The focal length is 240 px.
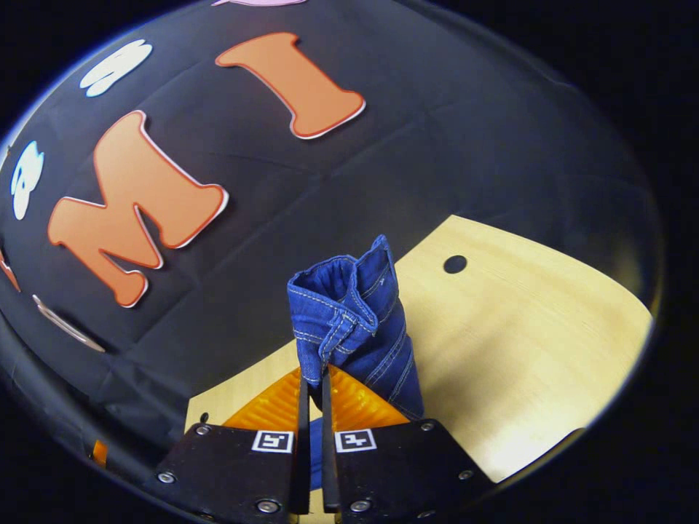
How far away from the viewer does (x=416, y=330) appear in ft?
1.359

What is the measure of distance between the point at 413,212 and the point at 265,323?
46.3 cm

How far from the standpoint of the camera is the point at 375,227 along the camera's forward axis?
50.5 centimetres

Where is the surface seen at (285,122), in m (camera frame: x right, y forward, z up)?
(-0.094, 0.314, 0.266)

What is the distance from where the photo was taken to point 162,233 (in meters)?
0.306

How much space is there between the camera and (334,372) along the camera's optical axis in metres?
0.121

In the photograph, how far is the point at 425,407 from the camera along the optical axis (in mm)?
271

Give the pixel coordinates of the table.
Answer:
(534,327)

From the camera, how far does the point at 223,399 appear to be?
0.512 m

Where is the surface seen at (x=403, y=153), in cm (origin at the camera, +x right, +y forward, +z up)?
(12.4, 43.9, 25.9)

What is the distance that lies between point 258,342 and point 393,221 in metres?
0.474

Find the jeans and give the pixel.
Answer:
[352, 312]

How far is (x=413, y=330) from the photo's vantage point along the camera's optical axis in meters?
0.418

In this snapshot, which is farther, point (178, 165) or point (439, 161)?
point (439, 161)

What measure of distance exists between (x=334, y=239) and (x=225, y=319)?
31.9 cm

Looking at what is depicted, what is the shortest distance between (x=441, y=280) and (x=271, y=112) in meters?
0.492

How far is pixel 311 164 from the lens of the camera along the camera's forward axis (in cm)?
37.3

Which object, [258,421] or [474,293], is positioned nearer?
[258,421]
